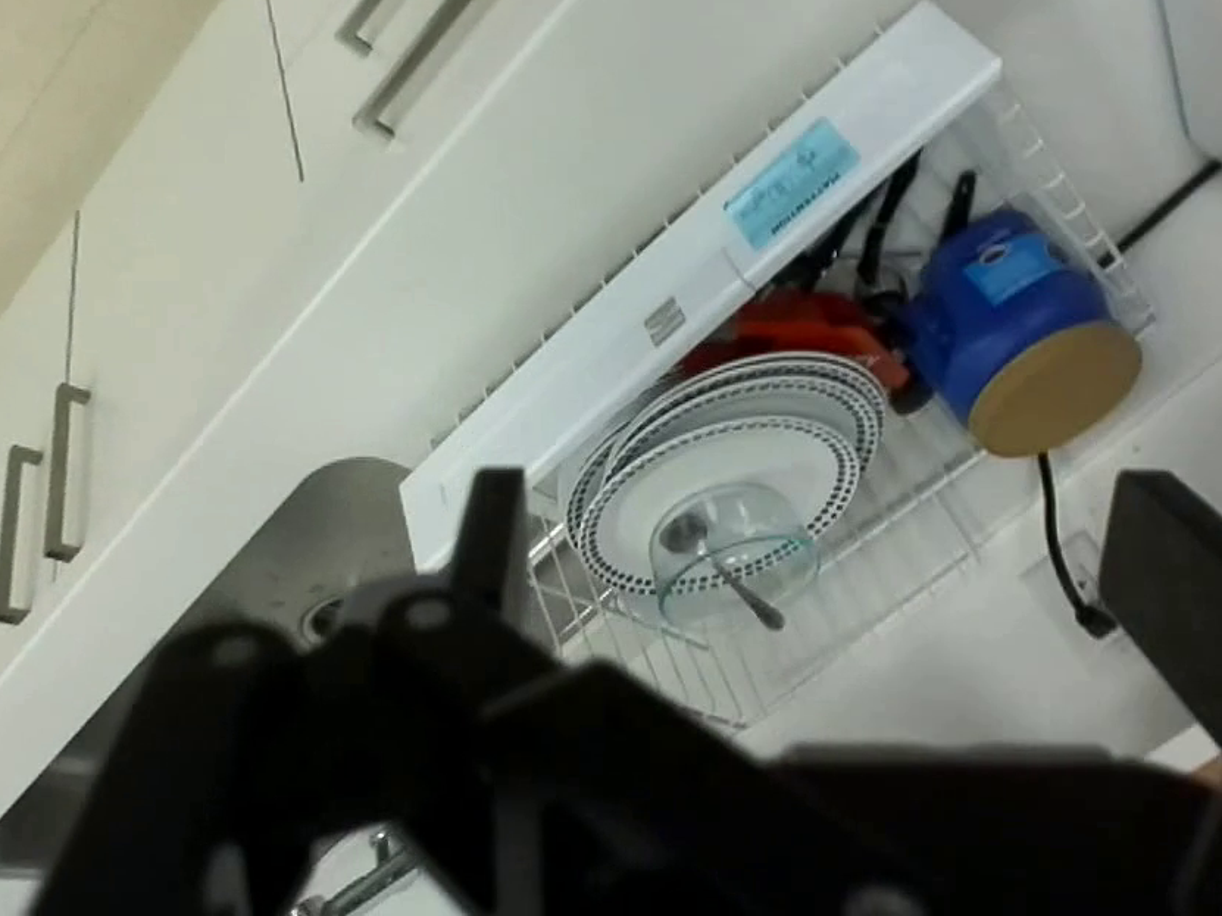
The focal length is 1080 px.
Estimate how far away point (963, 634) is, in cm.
104.3
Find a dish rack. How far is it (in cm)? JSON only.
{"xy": [883, 552], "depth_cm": 110.7}
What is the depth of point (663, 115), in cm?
77.9
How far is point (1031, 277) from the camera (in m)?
0.882
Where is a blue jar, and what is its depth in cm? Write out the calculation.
Location: (1006, 305)
Opposite edges: (934, 252), (1096, 422)
Size in the image = √((1096 - 934)² + (422 - 252)²) = 235 px
Physical size ≈ 20.3 cm
Depth = focal length · physical size / size in the image = 1080 · 20.3 / 235 = 93.3 cm
